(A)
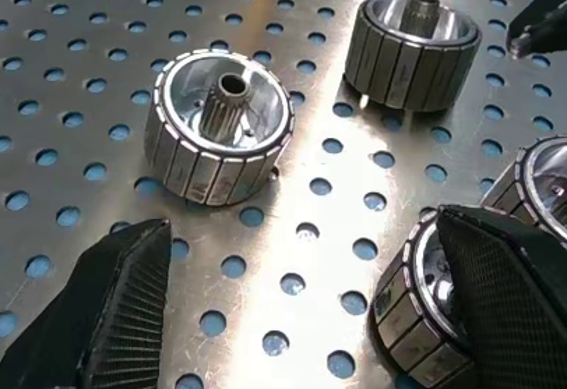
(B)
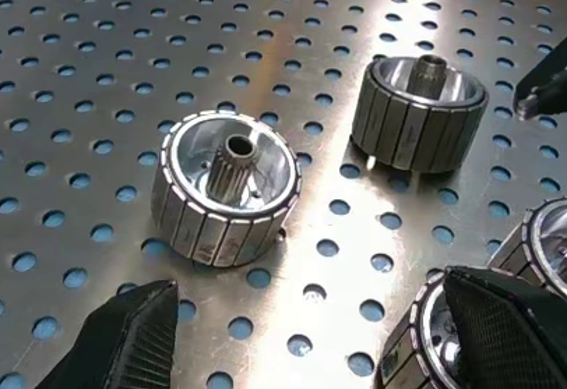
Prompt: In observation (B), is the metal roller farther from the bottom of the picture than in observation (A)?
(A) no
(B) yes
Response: (A)

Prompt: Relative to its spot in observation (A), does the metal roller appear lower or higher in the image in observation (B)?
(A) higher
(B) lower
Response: (B)

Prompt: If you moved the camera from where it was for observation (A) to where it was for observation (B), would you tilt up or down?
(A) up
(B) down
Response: (A)

